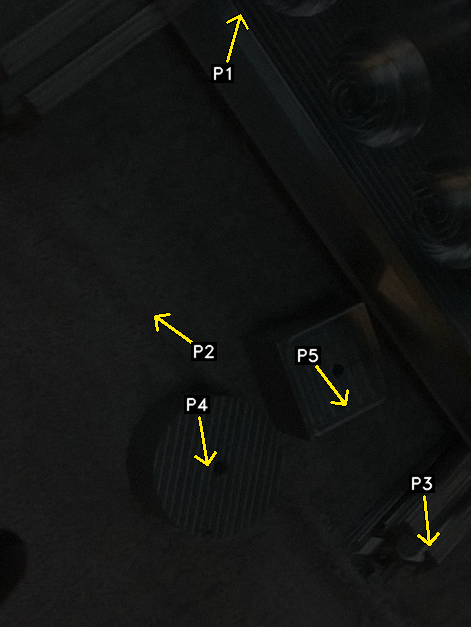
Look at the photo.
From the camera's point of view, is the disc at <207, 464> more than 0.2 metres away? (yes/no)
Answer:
yes
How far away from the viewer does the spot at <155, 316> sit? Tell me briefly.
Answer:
0.362 metres.
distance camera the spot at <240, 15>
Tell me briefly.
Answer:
It's 0.315 metres away.
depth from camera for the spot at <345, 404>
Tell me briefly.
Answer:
Estimated at 0.362 metres.
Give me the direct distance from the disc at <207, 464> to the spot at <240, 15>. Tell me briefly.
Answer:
About 0.149 metres, straight-line.
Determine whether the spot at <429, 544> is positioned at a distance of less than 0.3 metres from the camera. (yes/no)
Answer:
no
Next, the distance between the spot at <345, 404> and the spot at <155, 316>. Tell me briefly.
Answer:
roughly 0.076 metres
